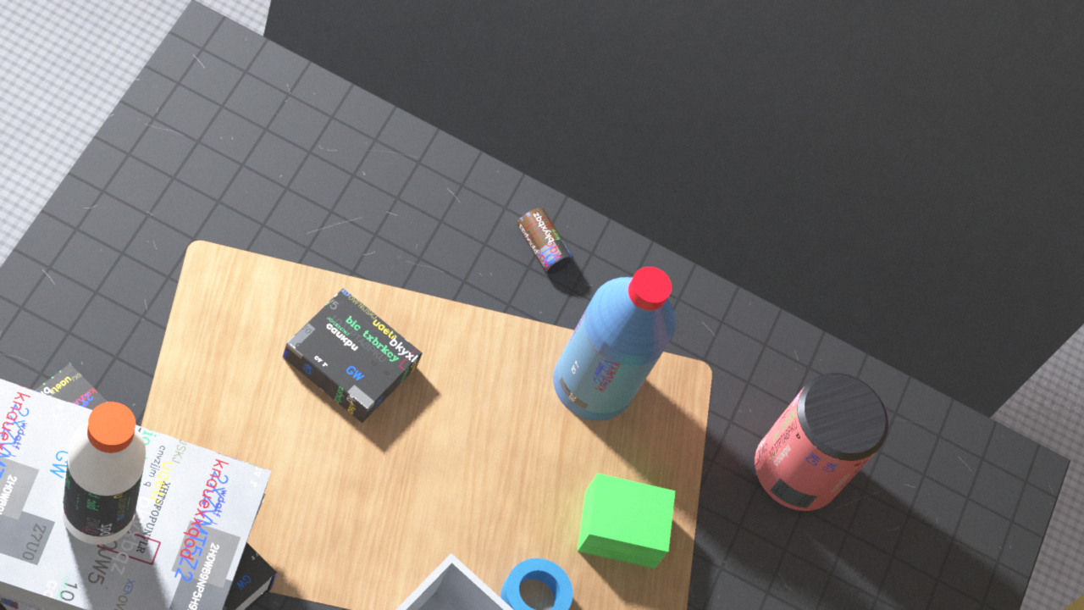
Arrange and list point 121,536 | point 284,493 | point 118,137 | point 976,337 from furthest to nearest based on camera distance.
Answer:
point 976,337 > point 118,137 > point 284,493 > point 121,536

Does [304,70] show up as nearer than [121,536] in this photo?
No

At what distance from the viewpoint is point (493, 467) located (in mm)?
1648

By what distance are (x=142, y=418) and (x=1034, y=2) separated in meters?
0.79

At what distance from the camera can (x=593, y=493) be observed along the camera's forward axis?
1.62 metres

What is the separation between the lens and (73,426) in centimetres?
149.7

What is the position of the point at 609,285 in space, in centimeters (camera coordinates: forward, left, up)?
(160.3, -5.1, 1.5)

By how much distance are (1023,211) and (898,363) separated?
31.1 cm

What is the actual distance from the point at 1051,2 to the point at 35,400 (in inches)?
34.02

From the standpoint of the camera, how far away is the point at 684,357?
1737 millimetres

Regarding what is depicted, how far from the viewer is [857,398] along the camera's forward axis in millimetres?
1627

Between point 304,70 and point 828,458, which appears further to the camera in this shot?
point 304,70

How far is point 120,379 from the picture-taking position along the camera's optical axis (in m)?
1.61

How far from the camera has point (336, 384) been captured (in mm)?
1621

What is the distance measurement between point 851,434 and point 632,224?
2.081ft

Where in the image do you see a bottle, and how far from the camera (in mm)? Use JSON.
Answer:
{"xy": [616, 345], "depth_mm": 1586}

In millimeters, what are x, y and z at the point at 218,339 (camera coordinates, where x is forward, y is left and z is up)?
(1643, 252, -27)

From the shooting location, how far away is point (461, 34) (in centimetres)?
207.2
